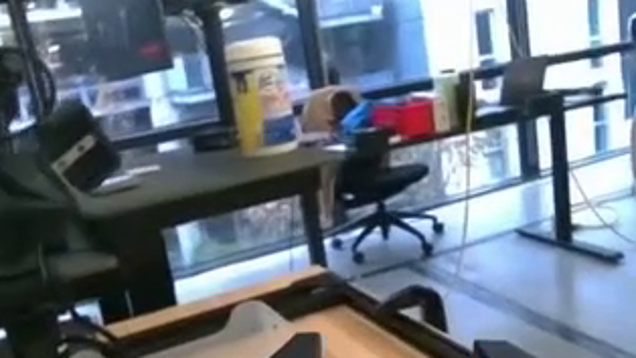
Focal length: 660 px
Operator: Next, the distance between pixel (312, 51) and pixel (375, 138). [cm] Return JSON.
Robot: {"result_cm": 137}
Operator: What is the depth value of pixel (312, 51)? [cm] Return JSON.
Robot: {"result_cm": 392}
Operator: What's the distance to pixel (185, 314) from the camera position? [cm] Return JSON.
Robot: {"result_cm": 89}
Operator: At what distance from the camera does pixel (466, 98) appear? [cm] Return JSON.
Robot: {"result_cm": 286}
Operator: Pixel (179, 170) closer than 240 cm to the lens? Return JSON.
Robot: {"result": true}
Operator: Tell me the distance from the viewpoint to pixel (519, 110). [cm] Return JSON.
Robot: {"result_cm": 312}
